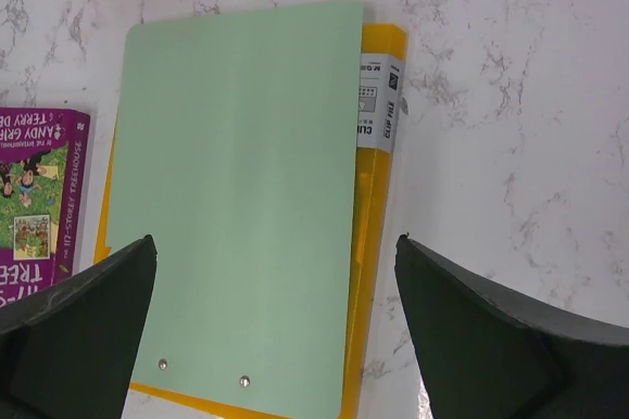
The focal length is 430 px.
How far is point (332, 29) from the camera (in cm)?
32.1
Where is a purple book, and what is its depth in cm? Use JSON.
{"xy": [10, 220], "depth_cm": 37.5}
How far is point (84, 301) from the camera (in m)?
0.10
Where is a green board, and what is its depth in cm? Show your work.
Position in the image: (236, 145)
Edges: (220, 402), (241, 13)
Span in the image = √((241 - 220)² + (402 - 13)²) = 390 px
True span ≈ 30.8 cm
Depth = focal length × true span / span in the image = 430 × 30.8 / 390 = 34.0 cm
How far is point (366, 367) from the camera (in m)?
0.31
